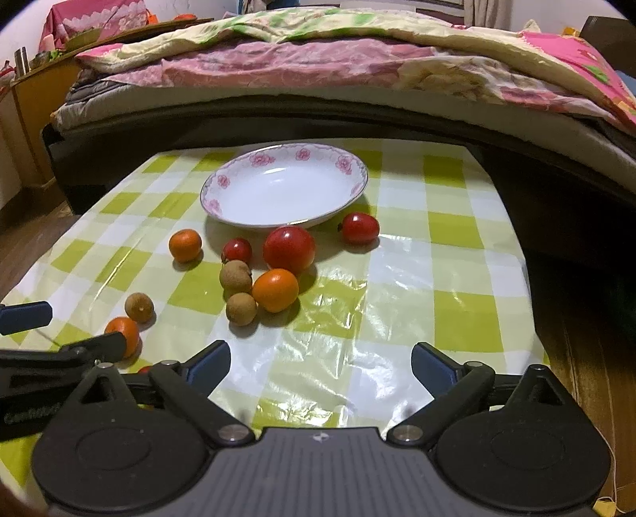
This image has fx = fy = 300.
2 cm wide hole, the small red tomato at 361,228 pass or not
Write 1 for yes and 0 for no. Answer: 0
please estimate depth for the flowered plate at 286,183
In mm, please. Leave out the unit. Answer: 339
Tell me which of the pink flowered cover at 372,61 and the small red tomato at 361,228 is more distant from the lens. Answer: pink flowered cover
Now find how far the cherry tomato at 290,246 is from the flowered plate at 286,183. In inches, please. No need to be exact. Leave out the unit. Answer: 6
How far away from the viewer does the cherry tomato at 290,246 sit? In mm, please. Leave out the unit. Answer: 227
